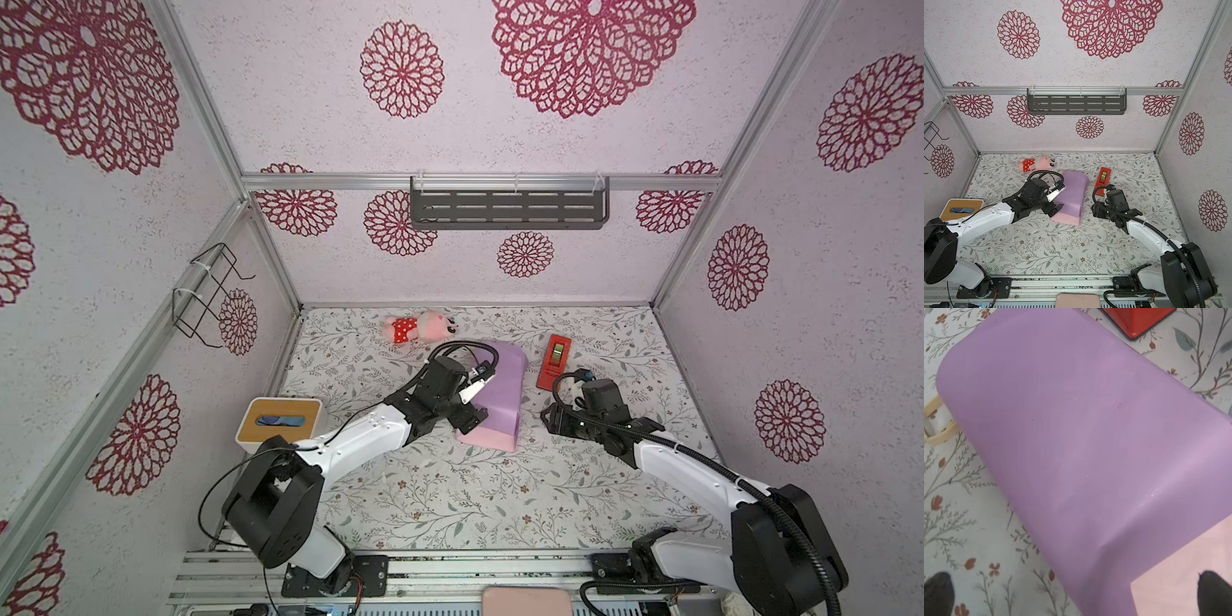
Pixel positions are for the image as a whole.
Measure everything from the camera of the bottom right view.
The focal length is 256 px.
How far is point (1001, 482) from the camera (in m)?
0.18
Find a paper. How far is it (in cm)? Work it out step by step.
Location: (1091, 451)
Edges: (1028, 532), (1189, 389)
Size in the image = √((1189 - 1028)² + (532 - 389)²) = 215 px
True size ≈ 13.4 cm
Distance from the camera = focal length × true size / size in the image = 256 × 13.4 / 215 = 16.0 cm
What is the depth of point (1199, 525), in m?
0.15
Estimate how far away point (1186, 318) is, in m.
0.27
